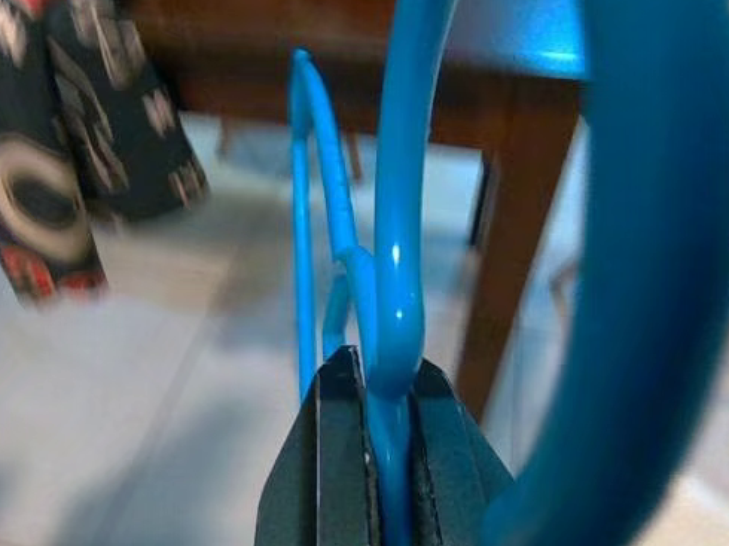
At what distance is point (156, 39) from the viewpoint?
1.310 ft

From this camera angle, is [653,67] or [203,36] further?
[203,36]

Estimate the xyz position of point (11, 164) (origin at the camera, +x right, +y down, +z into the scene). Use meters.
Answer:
(-0.273, -0.084, 0.445)

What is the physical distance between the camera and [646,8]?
1.73 inches

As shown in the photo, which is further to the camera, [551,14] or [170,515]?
[170,515]

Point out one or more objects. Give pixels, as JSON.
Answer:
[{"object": "hanger", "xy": [393, 232]}]

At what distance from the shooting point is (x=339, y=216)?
0.351 feet

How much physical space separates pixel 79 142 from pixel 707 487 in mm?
928

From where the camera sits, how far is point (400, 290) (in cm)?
7.8

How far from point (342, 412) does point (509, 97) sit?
1.150 feet

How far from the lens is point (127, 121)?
42.7cm

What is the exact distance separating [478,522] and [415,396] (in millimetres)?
20

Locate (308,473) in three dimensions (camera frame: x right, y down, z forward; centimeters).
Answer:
(-0.7, 2.5, 7.3)

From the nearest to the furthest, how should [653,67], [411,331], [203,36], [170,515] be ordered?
[653,67], [411,331], [203,36], [170,515]

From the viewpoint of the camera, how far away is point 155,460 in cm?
91.2

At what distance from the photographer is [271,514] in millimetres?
70

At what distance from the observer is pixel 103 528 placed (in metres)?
0.830

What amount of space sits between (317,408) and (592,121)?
0.166 feet
